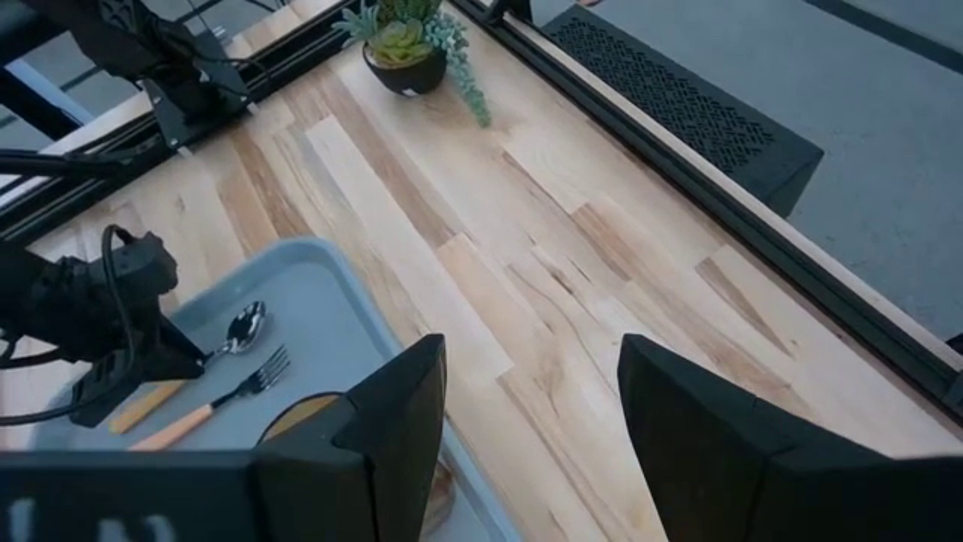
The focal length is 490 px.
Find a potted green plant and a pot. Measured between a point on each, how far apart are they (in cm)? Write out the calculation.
Potted green plant: at (410, 35), depth ≈ 55.8 cm
Pot: at (413, 80), depth ≈ 58.5 cm
Difference in the image plane ≈ 4.2 cm
Depth difference = 58.5 - 55.8 = 2.7 cm
Total distance = √(difference in the image plane² + depth difference²) = √(4.2² + 2.7²) = 5.0 cm
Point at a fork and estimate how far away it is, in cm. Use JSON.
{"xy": [262, 378], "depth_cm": 47.3}
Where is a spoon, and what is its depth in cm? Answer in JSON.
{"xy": [246, 324], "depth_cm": 49.2}
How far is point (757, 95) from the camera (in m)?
1.558
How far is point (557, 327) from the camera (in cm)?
43.9
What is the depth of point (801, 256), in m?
0.408
